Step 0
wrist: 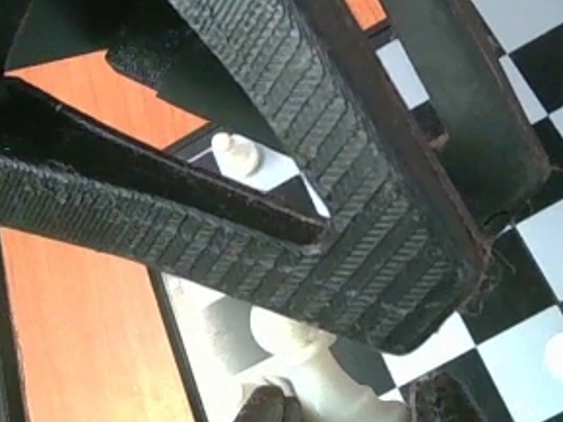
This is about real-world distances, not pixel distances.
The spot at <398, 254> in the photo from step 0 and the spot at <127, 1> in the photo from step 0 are 82 millimeters apart.
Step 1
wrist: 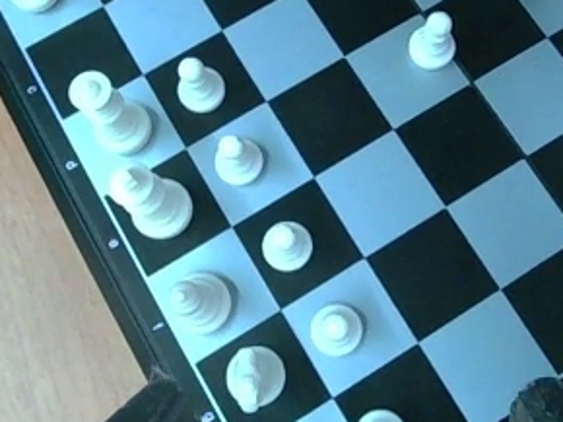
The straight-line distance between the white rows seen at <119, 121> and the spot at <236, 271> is 61 millimeters.
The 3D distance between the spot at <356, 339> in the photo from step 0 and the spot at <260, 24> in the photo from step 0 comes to 36 millimeters.
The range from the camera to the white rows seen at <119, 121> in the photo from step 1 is 247 millimeters.
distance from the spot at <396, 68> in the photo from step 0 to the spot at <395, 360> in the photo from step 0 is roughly 118 millimeters
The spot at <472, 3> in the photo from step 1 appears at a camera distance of 263 millimeters.
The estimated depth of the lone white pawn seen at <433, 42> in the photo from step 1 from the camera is 248 millimeters.
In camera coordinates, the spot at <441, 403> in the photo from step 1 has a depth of 237 millimeters.
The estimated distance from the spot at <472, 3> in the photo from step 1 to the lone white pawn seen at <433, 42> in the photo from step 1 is 29 millimeters.
